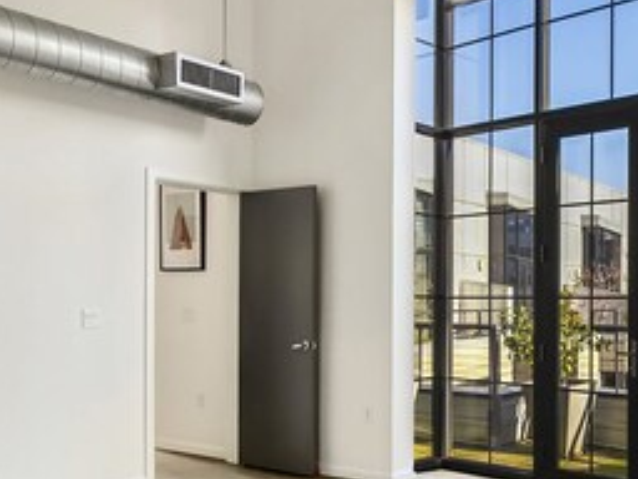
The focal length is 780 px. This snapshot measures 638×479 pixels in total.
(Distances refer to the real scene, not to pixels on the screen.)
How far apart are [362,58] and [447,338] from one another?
209cm

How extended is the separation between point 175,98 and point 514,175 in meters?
2.27

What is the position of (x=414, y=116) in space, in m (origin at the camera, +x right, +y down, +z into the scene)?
(0.71, -0.88, 5.70)

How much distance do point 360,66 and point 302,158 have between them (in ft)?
2.63

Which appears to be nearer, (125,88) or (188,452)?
(125,88)

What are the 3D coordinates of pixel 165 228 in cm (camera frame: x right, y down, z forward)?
(-122, -7, 713)

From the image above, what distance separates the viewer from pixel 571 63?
5.17 metres

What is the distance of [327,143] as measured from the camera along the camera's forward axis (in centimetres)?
583

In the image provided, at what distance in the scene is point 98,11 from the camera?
553 centimetres

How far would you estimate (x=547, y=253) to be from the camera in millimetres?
5142

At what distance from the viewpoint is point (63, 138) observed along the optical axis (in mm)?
5332

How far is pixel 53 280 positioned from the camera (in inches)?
206

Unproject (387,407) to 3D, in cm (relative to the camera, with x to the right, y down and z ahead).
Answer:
(48, 116, 533)

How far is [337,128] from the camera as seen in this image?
5.78 metres

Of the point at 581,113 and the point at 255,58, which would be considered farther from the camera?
the point at 255,58

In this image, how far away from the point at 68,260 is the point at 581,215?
325 centimetres

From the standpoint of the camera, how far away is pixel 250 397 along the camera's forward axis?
6161 mm

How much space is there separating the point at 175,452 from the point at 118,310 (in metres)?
1.90

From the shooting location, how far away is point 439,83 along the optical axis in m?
6.01

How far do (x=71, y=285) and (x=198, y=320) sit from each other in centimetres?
166
